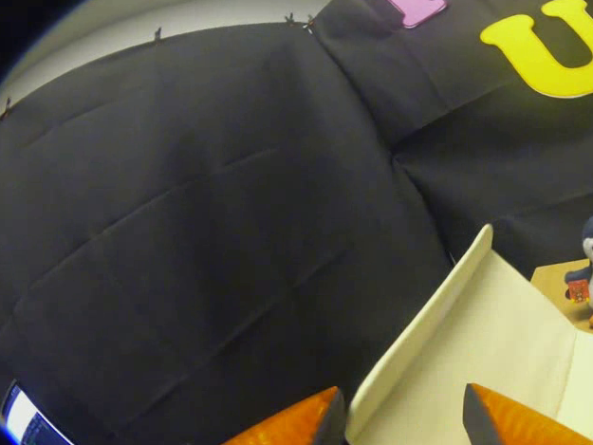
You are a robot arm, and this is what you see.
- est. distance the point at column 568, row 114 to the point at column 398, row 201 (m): 0.57
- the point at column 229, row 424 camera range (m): 0.54
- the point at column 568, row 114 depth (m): 0.50
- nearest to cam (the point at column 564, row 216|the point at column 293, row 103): point at column 564, row 216
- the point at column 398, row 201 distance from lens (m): 0.90
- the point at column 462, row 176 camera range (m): 0.84
